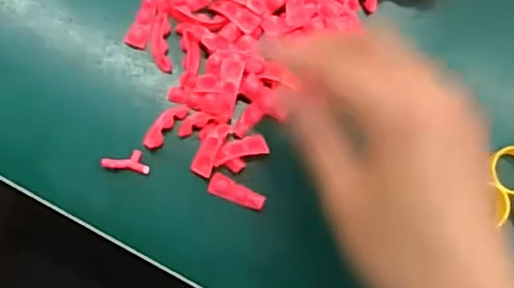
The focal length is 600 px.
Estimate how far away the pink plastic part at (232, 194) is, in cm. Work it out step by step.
Edge pixels: (209, 180), (264, 205)
True size ≈ 3.2 cm
Apparent size = √((264 - 209)² + (205 - 180)²) = 60 px
Depth = focal length × true size / apparent size = 600 × 3.2 / 60 = 32.0 cm
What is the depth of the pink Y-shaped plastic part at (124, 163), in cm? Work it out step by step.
Edge pixels: (100, 159), (149, 165)
True size ≈ 2.6 cm
Apparent size = √((149 - 100)² + (165 - 159)²) = 49 px
Depth = focal length × true size / apparent size = 600 × 2.6 / 49 = 31.8 cm
